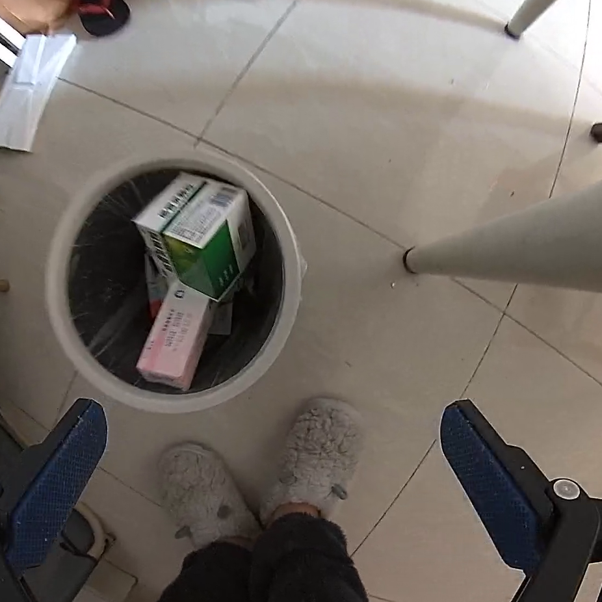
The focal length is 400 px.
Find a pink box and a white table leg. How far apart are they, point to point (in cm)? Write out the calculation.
Pink box: at (171, 337), depth ≈ 37.4 cm
White table leg: at (568, 243), depth ≈ 20.9 cm
Difference across the image ≈ 29.8 cm
Depth difference = 37.4 − 20.9 = 16.5 cm
Total distance = √(difference across the image² + depth difference²) = √(29.8² + 16.5²) = 34.1 cm
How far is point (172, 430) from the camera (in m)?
0.620
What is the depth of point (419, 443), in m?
0.603
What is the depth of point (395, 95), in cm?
60.9
